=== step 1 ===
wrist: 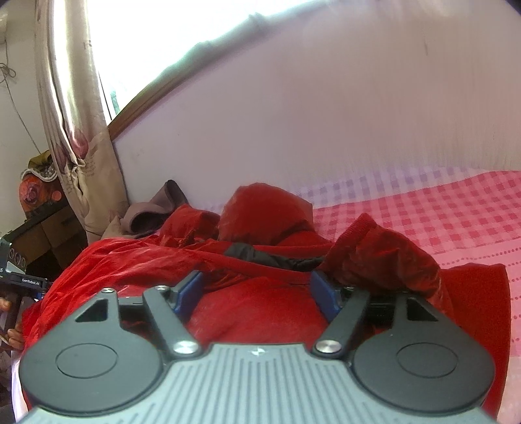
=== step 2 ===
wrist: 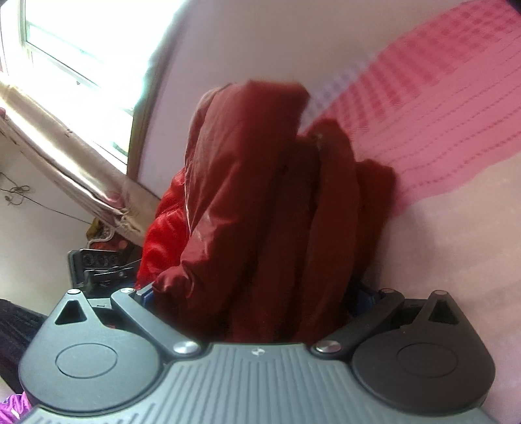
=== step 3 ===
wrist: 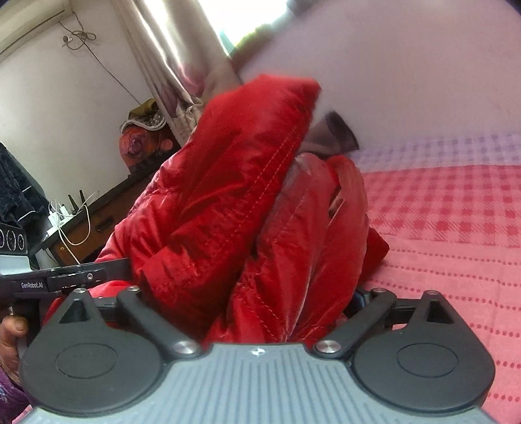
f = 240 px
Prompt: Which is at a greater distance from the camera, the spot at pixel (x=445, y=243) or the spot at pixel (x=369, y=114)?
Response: the spot at pixel (x=369, y=114)

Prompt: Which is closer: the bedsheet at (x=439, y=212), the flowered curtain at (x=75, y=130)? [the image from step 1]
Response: the bedsheet

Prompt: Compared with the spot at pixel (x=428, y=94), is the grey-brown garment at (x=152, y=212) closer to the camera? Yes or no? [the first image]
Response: no

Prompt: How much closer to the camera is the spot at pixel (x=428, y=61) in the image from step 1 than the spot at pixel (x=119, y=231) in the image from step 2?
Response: 34.9 inches

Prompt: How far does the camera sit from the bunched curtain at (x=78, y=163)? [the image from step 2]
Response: 34.2 inches

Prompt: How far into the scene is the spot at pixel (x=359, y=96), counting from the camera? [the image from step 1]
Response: 13.1 inches

